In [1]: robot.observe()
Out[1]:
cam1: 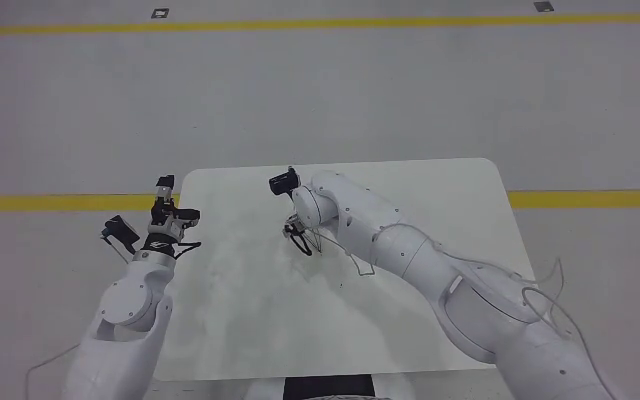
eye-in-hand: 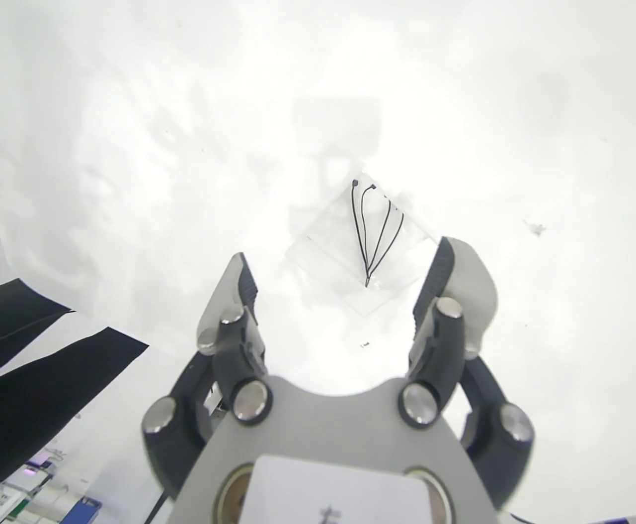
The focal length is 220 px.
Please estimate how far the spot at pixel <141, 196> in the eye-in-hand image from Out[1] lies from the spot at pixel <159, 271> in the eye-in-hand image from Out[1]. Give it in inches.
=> 3.5 inches
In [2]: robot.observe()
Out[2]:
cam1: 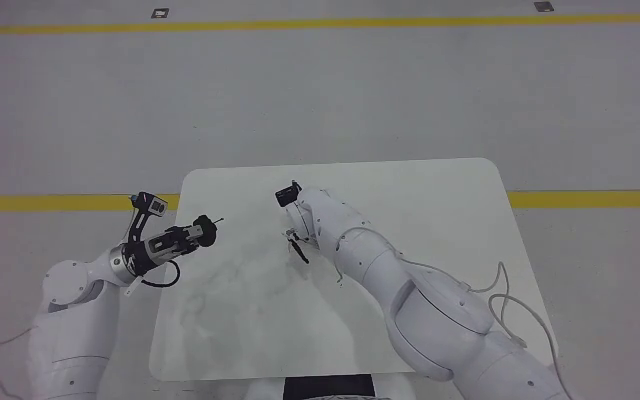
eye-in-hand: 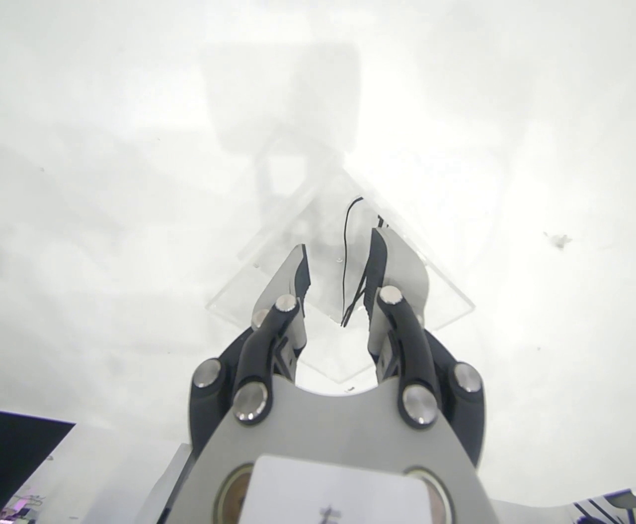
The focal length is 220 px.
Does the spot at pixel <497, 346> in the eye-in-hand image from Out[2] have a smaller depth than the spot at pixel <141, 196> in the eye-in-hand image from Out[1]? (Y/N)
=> Y
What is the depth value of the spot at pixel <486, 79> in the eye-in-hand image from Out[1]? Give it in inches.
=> 5.8 inches
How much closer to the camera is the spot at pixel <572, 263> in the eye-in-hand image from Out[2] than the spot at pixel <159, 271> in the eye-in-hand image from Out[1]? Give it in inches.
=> 4.5 inches
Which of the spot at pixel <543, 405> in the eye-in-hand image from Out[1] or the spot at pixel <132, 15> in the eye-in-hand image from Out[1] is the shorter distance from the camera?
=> The spot at pixel <132, 15> in the eye-in-hand image from Out[1]
